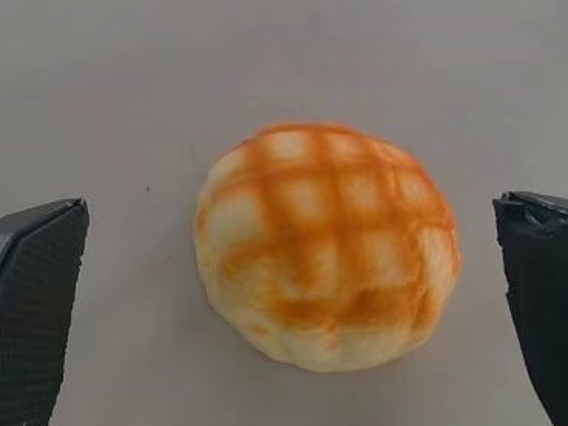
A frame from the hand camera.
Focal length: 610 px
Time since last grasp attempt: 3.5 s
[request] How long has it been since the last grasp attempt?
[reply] It's been 3.5 s since the last grasp attempt.
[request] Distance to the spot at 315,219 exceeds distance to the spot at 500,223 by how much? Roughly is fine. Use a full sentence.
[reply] From the viewpoint, the spot at 315,219 is farther than the spot at 500,223 by approximately 3 inches.
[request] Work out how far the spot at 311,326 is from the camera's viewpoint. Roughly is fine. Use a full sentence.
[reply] The camera sees the spot at 311,326 at a depth of 7 inches.
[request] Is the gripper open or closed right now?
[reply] The gripper is open.
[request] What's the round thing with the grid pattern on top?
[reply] A bun, possibly a toy one
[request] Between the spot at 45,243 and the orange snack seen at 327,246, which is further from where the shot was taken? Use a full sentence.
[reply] Out of the orange snack seen at 327,246 and the spot at 45,243, the one further from the camera is the orange snack seen at 327,246.
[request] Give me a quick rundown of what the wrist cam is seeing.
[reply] A round bread-like bun with a browned crisscross pattern sits on a plain grey surface. Dark gripper fingers come in from the left and right edges, with the bun between them. Nothing else of note is in view.
